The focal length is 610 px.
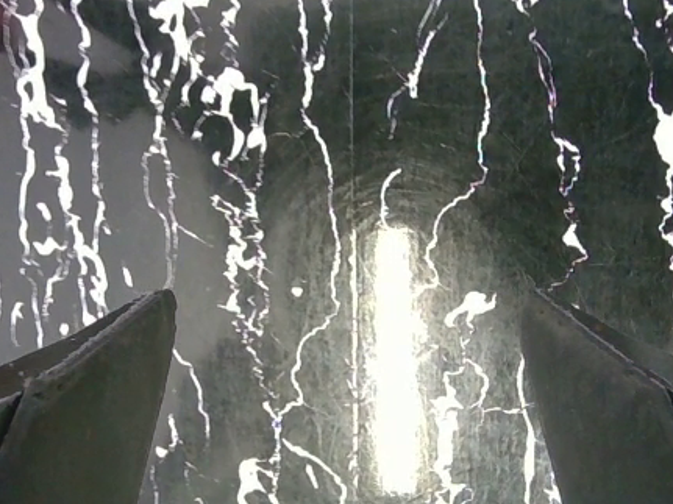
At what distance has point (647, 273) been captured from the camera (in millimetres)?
223

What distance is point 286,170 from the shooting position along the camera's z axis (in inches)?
11.06

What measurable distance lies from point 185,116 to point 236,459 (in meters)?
0.17

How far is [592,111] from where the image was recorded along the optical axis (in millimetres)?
223

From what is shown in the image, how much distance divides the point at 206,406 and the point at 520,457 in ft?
0.51

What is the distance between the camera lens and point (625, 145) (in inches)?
8.67

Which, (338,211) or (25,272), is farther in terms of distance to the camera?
(25,272)

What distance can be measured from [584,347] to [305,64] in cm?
20.0

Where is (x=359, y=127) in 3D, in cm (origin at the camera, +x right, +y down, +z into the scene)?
(1.0, -5.4, 26.3)

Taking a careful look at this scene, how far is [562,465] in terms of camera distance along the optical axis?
122 mm

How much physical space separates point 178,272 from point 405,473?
14.7 centimetres

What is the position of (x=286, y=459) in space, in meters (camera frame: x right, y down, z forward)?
(-0.024, 0.100, 0.300)

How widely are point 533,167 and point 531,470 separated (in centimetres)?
12.3

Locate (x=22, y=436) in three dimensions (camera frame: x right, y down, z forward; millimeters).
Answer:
(-42, 24, 83)

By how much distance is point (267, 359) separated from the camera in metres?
0.30

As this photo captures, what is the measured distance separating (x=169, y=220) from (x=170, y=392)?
90 millimetres

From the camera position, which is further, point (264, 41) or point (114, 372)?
point (264, 41)

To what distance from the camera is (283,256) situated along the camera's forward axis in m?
0.29

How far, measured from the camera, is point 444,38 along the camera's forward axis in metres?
0.24

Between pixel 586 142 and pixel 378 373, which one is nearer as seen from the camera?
pixel 586 142

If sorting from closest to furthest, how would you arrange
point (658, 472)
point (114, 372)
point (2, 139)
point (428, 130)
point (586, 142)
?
point (658, 472) < point (114, 372) < point (586, 142) < point (428, 130) < point (2, 139)

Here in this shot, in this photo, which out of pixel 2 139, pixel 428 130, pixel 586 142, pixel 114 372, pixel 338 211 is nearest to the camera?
pixel 114 372

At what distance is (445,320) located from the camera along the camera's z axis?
257mm
